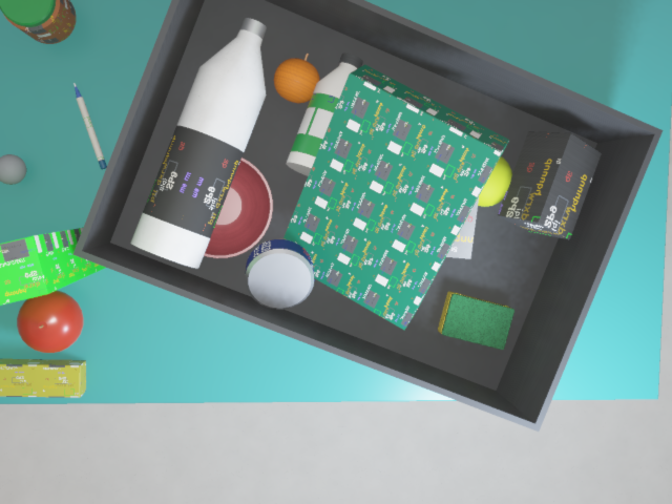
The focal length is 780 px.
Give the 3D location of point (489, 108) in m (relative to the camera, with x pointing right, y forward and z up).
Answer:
(0.217, 1.106, 0.202)

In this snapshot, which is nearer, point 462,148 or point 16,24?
point 462,148

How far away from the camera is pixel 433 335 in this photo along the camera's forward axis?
1.122 metres

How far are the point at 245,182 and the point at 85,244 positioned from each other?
0.246 metres

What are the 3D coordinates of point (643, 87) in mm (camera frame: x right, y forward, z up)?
(441, 1127, 236)

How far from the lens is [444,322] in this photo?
3.583ft

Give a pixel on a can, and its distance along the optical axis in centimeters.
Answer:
[279, 274], 95.7 centimeters

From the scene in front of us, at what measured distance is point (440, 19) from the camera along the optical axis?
1094 mm

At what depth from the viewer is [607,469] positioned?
1872 mm

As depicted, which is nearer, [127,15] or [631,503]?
[127,15]

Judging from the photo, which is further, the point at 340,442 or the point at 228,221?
the point at 340,442

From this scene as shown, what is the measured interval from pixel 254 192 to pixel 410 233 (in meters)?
0.253

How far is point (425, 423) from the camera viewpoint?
1.823 meters

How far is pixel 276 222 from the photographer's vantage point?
1.090 m

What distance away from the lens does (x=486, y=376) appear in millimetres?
1133

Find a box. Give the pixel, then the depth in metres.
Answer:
(549, 184), 0.994 metres

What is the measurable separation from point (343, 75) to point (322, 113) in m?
0.061

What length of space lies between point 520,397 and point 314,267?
32.8 cm

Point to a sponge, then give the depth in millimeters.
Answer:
(476, 320), 1095 millimeters

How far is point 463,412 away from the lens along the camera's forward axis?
1829 mm
